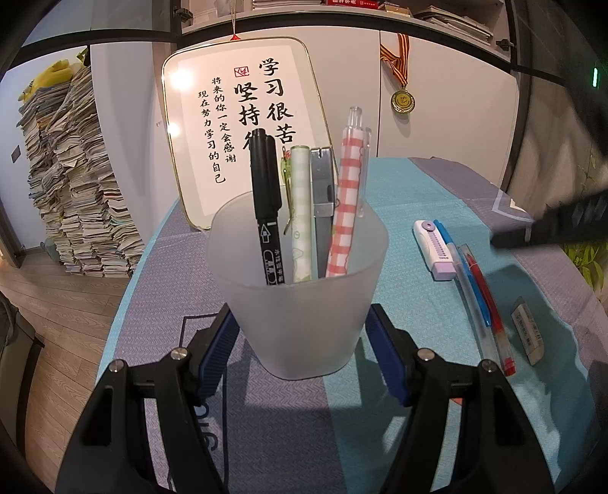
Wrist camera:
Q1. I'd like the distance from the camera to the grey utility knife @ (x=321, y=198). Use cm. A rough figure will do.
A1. Looks like 10 cm.

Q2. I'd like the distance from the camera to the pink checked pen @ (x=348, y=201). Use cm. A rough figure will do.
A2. Roughly 9 cm from the viewpoint.

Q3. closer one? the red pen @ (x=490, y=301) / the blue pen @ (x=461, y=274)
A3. Going with the red pen.

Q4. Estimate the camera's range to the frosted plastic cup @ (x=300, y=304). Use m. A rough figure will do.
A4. 0.07 m.

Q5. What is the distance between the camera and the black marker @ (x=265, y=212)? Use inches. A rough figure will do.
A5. 4 in or so.

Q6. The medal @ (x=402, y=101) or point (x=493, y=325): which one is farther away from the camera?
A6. Farther: the medal @ (x=402, y=101)

